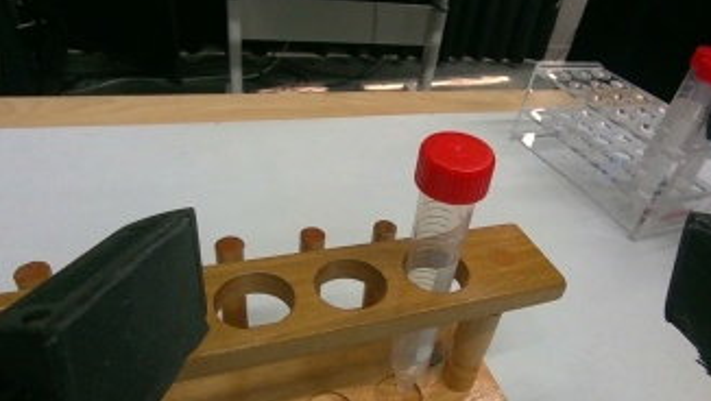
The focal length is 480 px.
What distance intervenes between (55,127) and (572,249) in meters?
0.380

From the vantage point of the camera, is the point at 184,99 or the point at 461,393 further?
the point at 184,99

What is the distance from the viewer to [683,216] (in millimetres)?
337

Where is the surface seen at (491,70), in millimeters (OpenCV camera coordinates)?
(708, -670, 2413)

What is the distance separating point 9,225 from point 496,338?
273 mm

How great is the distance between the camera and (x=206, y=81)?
1931mm

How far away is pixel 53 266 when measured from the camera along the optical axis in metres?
0.253

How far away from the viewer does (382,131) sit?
0.420m

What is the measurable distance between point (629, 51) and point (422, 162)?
1.519 meters

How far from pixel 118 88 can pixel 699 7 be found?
1.848 m

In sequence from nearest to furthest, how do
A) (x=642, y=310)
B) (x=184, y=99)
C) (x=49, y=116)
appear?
(x=642, y=310)
(x=49, y=116)
(x=184, y=99)

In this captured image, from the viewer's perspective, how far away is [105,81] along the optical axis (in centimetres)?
182.8

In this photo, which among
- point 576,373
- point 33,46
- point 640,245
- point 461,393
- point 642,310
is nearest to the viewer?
point 461,393

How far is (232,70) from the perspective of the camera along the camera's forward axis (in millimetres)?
1664

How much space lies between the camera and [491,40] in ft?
7.975

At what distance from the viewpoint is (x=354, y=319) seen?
13.7 centimetres

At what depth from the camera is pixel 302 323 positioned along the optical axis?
0.133 m

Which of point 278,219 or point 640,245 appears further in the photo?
point 640,245

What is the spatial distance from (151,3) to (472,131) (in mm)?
1380

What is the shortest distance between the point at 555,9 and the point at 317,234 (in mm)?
2663

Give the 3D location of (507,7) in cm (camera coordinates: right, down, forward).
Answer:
(76.2, -96.6, 233.5)

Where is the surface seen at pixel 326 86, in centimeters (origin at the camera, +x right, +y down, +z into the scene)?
(-11.8, -47.8, 201.0)

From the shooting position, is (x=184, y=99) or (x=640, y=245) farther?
(x=184, y=99)
